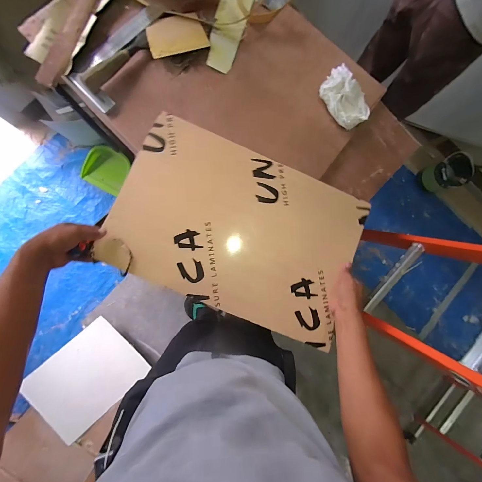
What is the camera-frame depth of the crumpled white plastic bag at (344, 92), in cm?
62.9
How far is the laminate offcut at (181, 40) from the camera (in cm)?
61.7
